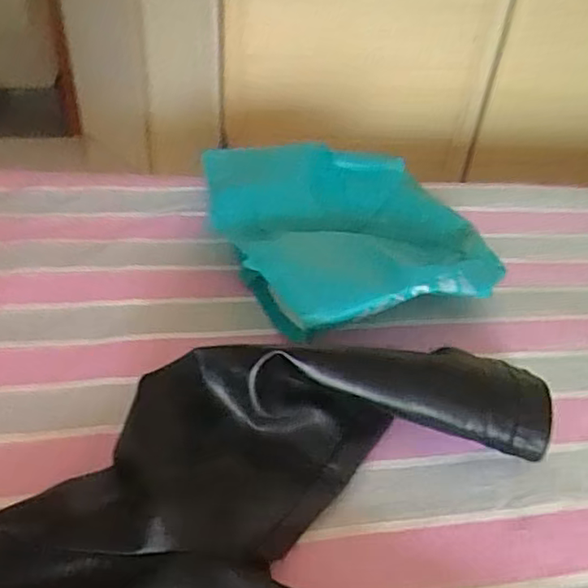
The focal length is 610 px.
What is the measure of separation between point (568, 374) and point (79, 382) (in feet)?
1.777

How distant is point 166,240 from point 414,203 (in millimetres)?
354

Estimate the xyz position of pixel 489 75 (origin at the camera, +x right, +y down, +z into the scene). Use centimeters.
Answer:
(46.7, -52.1, 145.4)

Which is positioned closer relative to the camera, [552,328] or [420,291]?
[420,291]

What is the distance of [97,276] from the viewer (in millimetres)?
774

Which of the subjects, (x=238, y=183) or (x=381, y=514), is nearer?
(x=381, y=514)

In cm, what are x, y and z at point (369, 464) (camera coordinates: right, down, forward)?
(7.1, 16.2, 57.8)

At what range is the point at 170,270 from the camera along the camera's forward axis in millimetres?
792

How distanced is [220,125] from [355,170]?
0.850 metres

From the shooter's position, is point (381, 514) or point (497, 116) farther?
point (497, 116)

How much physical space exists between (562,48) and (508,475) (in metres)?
1.213

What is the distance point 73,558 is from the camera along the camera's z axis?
44.6 cm

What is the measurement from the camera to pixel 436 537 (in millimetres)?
530

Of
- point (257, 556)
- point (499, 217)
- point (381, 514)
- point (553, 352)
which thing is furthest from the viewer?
point (499, 217)

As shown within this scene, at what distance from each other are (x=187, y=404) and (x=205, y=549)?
0.419 feet

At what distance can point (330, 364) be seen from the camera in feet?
1.801

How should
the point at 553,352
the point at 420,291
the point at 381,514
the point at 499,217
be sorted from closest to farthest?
the point at 381,514
the point at 420,291
the point at 553,352
the point at 499,217

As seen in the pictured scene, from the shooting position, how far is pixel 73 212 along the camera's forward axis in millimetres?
876

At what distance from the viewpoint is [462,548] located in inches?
20.62

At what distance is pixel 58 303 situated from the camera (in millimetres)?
731

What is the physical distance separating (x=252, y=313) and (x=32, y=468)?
29.2 centimetres

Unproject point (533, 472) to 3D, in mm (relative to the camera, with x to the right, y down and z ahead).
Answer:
(232, 172, 588)

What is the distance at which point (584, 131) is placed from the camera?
156.7 centimetres
